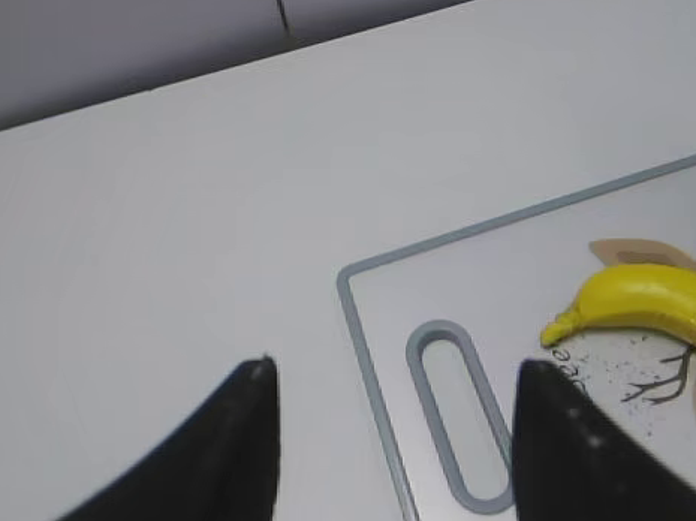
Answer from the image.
Q: Looking at the image, does the board at pixel x=446, y=312 sit to the right of the end effector?
A: yes
Q: How far must the end effector move forward until its tips are level with the board at pixel x=446, y=312? Answer in a sentence.
A: I'd say 29.8 centimetres.
